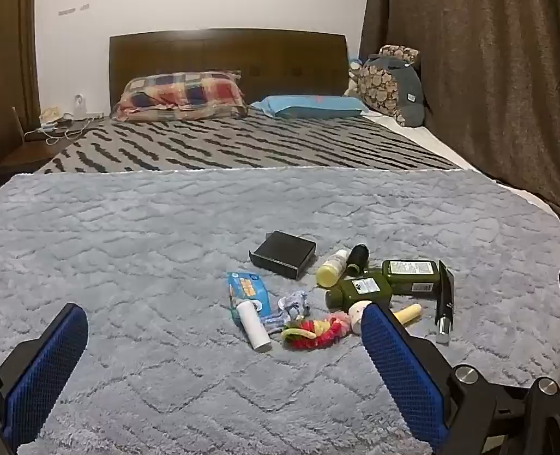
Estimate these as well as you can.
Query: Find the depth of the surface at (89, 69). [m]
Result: Approximately 1.66 m.
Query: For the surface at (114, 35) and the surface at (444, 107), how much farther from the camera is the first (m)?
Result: About 0.26 m further away.
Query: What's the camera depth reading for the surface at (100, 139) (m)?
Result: Estimated at 1.21 m.
